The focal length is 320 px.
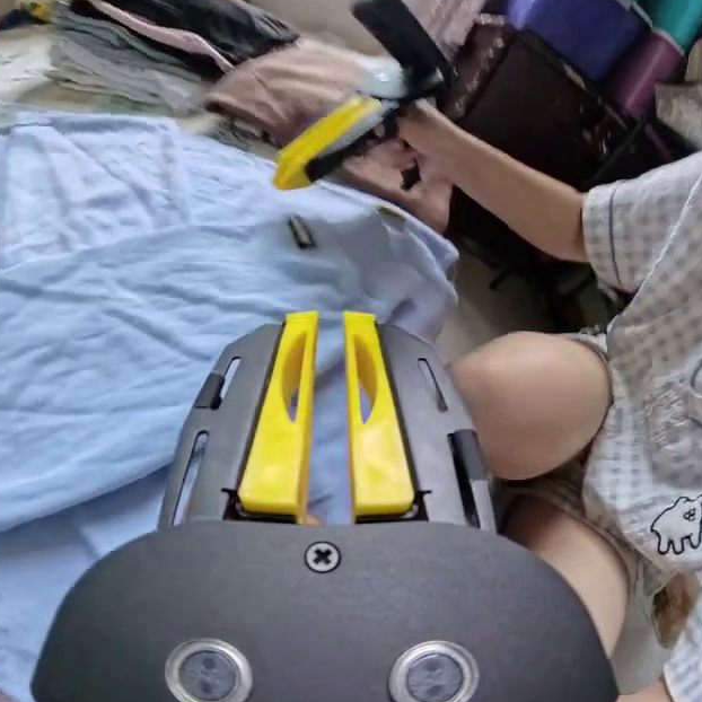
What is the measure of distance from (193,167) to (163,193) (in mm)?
66

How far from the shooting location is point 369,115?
0.200 m

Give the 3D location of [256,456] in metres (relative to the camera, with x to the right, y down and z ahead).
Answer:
(-0.022, 0.025, 0.071)

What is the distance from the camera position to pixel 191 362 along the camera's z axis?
0.665 feet

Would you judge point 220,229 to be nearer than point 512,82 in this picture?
Yes

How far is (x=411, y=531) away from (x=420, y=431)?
0.028 metres

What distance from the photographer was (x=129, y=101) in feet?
1.143

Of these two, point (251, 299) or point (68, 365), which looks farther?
point (251, 299)

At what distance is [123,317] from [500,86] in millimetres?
1221

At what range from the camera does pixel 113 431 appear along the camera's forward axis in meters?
0.161

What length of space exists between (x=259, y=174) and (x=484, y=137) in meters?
1.014

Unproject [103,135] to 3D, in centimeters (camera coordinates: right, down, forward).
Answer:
(-32.6, -27.2, 27.0)

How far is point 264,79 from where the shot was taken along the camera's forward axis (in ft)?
1.221

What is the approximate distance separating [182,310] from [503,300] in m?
1.452

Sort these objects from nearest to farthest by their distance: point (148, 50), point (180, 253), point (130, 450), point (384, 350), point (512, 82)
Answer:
point (384, 350), point (130, 450), point (180, 253), point (148, 50), point (512, 82)

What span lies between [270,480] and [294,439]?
0.47 inches

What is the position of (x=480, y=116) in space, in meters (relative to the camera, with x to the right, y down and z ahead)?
(0.475, -0.803, 0.867)

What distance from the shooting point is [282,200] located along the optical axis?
0.333 metres

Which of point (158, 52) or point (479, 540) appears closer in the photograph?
point (479, 540)

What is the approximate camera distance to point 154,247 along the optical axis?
0.767 feet

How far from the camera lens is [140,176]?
265 millimetres

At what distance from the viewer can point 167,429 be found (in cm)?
17.4

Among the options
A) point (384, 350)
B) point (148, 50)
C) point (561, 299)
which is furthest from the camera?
point (561, 299)
